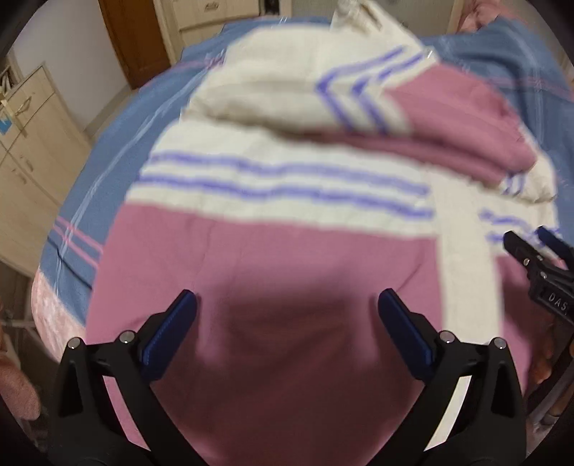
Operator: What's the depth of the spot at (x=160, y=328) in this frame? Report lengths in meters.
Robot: ~0.070 meters
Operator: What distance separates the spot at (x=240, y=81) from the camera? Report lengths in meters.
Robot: ~0.172 meters
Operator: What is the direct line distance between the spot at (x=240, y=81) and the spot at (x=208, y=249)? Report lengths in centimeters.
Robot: ~15.7 centimeters
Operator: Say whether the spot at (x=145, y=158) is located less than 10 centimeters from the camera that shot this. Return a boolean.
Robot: false
